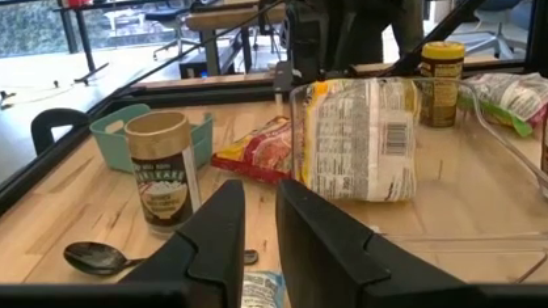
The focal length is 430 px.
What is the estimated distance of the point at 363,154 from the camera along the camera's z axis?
0.407 metres

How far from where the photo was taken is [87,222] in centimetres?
44.6

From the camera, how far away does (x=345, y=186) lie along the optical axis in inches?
16.24

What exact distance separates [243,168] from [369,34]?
19.8 cm

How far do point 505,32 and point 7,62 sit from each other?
4908mm

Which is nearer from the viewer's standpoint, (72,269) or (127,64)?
(72,269)

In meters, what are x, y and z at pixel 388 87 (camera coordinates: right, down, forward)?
(0.107, -0.064, 0.412)

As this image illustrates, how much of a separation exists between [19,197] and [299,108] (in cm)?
36.0

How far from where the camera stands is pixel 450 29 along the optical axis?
689 mm

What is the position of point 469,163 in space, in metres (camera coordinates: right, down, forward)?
(0.218, 0.009, 0.505)

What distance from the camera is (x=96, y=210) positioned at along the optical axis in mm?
465

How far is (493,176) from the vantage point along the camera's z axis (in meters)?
0.475

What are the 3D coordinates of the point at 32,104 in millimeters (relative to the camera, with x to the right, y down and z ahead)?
(-2319, -473, 3812)

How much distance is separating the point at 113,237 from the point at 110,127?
8.53 inches

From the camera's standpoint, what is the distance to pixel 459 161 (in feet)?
1.672

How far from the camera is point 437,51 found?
55.6 centimetres

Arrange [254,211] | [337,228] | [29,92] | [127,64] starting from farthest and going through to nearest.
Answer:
[127,64], [29,92], [254,211], [337,228]

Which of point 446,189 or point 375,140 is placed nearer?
point 375,140

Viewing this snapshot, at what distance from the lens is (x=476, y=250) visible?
1.226ft

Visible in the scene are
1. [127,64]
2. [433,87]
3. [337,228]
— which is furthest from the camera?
[127,64]

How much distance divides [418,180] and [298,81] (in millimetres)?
310

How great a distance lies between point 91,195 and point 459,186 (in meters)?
0.413

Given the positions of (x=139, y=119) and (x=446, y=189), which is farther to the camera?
(x=446, y=189)
